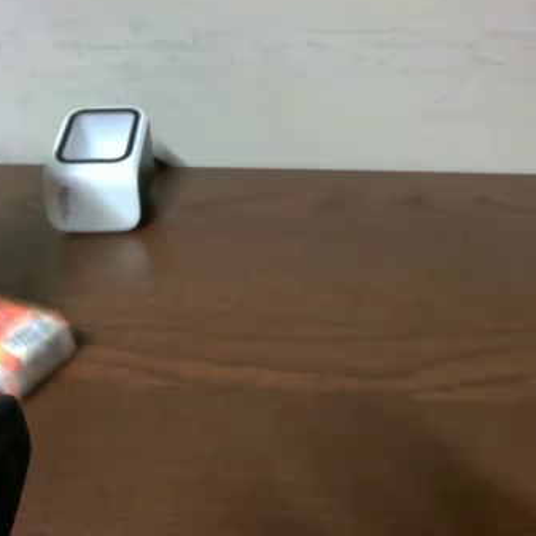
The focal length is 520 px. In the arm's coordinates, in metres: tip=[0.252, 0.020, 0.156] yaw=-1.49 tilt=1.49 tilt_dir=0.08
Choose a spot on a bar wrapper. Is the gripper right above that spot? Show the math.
Bar wrapper: at (3, 344)
Spot straight below the gripper: below the picture
Offset right in the picture ≈ -0.169 m
Offset up in the picture ≈ 0.177 m
Picture right, in the arm's axes = (cos(yaw), sin(yaw)) = (cos(-1.49), sin(-1.49)) = (0.081, -0.997)
Picture up, in the arm's axes = (-sin(yaw), cos(yaw)) = (0.997, 0.081)
Move = offset right · picture right + offset up · picture up = -0.169 · (0.081, -0.997) + 0.177 · (0.997, 0.081) = (0.163, 0.183) m
New position = tip + move = (0.252, 0.020) + (0.163, 0.183) = (0.415, 0.203) m
Distance to move = √(0.163² + 0.183²) = 0.245 m
Lined up (within 0.02 m)? 0.245 ≥ 0.02, so no
